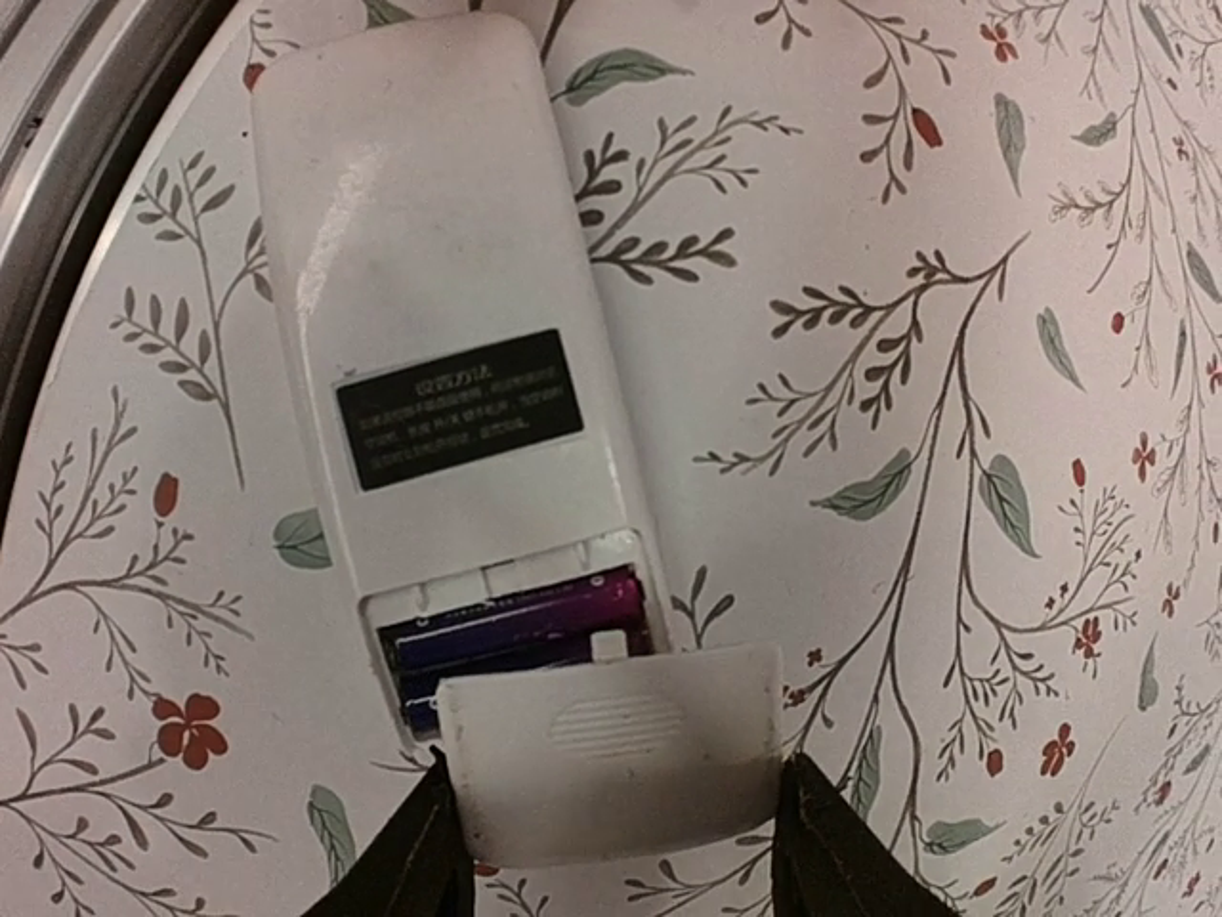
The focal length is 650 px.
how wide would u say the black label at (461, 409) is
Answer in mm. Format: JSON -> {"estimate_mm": 17}
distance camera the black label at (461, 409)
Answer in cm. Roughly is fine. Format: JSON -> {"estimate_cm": 10}
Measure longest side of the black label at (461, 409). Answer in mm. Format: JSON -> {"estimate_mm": 36}
